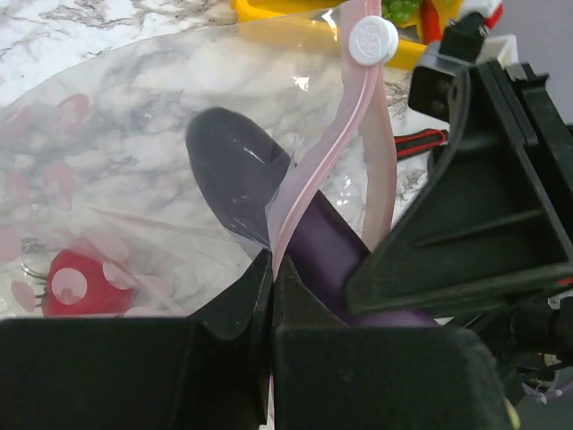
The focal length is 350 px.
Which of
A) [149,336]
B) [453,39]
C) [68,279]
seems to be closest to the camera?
[149,336]

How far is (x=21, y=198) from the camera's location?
348mm

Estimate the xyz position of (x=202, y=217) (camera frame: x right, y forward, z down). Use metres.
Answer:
(-0.095, 0.389, -0.002)

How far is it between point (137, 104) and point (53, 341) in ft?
1.353

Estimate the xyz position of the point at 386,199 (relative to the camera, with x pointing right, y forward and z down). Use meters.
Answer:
(0.046, 0.167, -0.010)

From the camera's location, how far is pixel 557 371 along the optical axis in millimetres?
543

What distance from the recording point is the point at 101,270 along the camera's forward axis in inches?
13.15

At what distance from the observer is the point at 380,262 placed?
5.59 inches

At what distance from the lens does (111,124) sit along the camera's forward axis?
38.1 cm

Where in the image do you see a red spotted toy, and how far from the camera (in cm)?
[76,285], 31.9 cm

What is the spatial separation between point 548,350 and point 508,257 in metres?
0.463

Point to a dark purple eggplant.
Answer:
[269, 198]

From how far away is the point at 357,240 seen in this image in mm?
156

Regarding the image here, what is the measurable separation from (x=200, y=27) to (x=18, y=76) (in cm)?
21.3

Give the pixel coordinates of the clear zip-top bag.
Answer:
(135, 134)

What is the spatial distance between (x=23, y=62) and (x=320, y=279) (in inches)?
16.14

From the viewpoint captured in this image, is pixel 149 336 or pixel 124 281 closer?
pixel 149 336

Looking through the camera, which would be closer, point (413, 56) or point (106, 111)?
point (106, 111)

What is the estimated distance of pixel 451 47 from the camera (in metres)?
0.203

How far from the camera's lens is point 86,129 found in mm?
375
